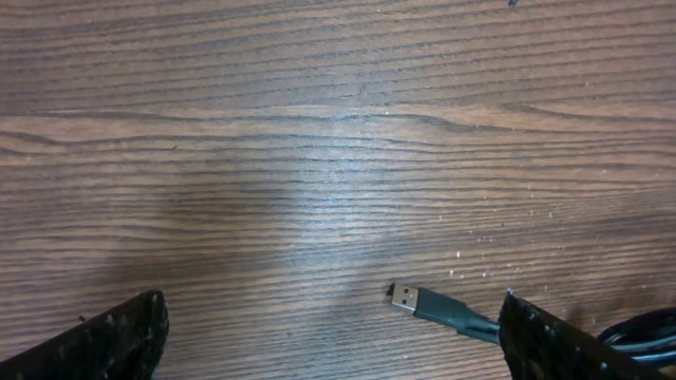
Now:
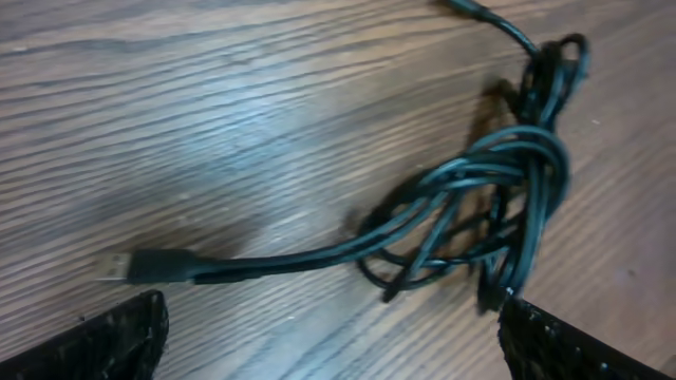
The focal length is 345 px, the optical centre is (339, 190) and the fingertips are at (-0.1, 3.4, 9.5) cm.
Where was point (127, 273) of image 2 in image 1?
[415, 306]
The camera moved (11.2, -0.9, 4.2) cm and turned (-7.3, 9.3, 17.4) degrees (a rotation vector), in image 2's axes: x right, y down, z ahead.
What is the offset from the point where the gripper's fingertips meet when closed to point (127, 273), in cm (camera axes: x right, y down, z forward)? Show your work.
In image 1: (415, 306)
Lens distortion: small
Without the rotation = (415, 306) rotated by (7.3, -9.3, -17.4) degrees = (380, 239)
Disparity in x = 380 - 127 = 253 px
Pixels from centre = 380 - 339 = 41 px
Depth = (focal length * move right - pixels from centre * move ahead) / disparity = (345 * 11.2 - 41 * 4.2) / 253 = (3864 - 172.2) / 253 = 3691.8 / 253 = 14.6 cm
Right of the camera ≈ -9.1 cm
Down from the camera ≈ 3.6 cm
From the fingertips = (right, down, depth) - fingertips = (-9.1, 3.6, 14.6) - (-0.1, 3.4, 9.5) = (-9.0, 0.2, 5.1) cm
If I closed now, would that point be between the fingertips? no
